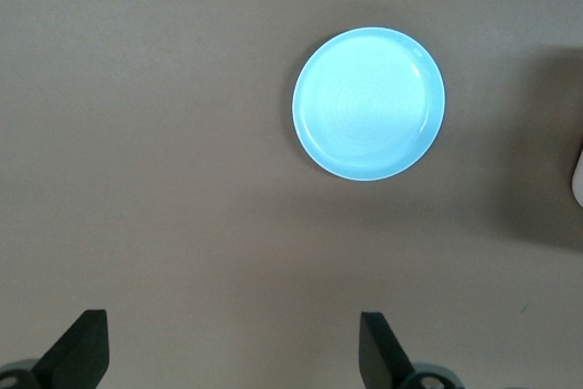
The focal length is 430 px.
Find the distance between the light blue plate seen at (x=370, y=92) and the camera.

About 53.2 cm.

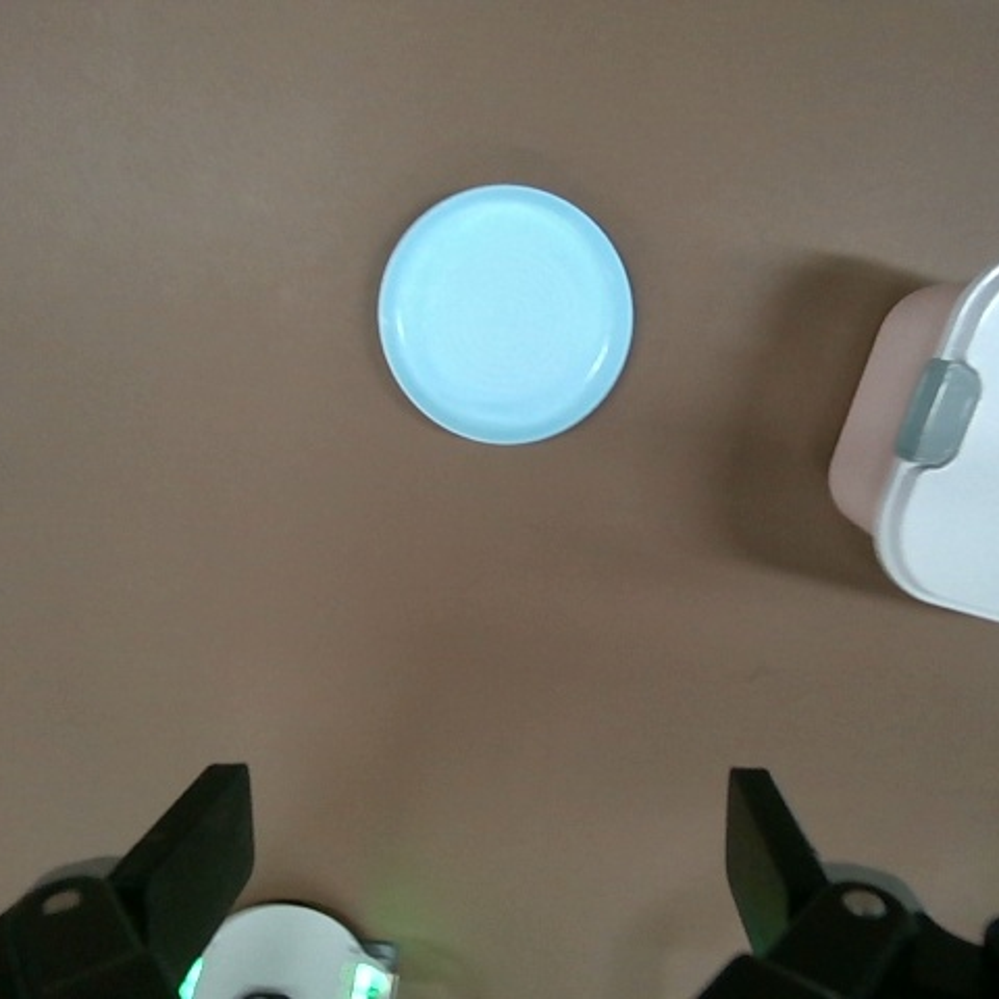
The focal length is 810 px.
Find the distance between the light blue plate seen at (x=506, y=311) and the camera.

About 60.6 cm.

